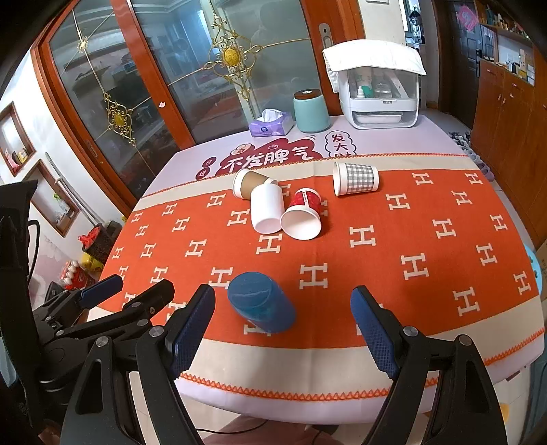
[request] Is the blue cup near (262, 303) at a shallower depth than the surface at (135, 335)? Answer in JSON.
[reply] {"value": false}
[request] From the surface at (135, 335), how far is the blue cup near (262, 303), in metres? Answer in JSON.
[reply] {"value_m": 0.159}
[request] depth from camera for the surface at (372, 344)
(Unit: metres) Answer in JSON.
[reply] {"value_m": 0.085}
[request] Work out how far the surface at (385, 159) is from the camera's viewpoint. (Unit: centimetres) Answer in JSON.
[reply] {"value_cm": 48.0}
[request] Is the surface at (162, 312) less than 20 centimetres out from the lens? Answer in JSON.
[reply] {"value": false}
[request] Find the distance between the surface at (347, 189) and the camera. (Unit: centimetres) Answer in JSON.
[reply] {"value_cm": 39.9}
